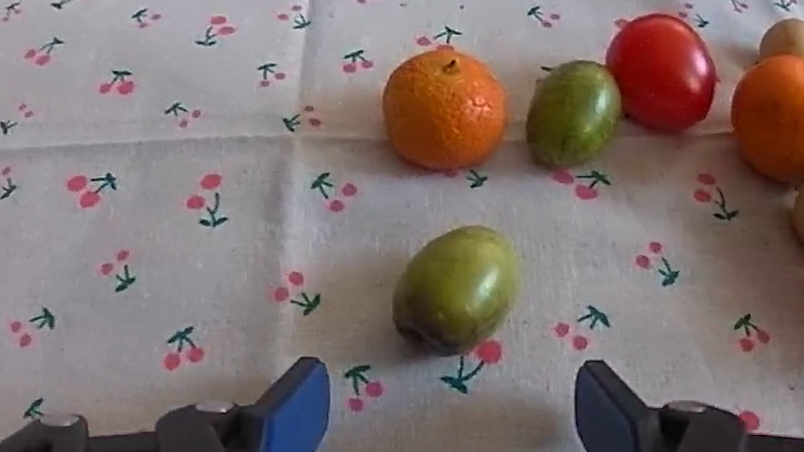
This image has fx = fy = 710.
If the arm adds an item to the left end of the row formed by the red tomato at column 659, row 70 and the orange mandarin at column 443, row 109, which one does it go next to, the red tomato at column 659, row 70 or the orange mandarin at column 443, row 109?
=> the orange mandarin
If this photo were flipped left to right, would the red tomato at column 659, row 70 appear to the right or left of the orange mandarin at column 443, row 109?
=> left
